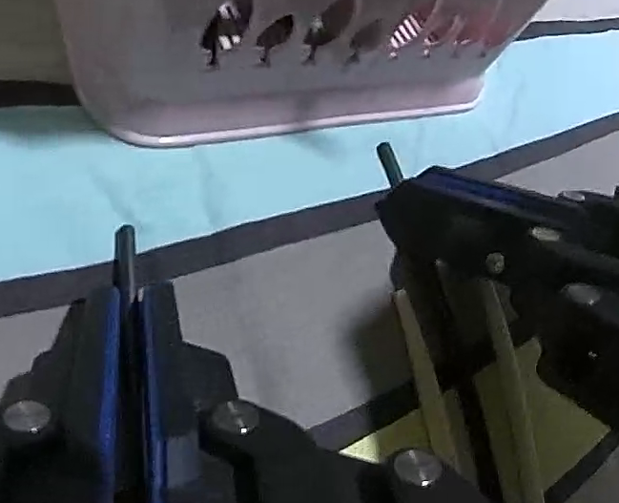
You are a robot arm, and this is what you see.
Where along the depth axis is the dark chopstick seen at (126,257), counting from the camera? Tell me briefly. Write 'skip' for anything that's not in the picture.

I'd estimate 12.4 centimetres.

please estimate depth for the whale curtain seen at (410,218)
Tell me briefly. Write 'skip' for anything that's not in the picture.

skip

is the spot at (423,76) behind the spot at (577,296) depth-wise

yep

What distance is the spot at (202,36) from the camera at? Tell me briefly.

Looks like 11.8 centimetres.

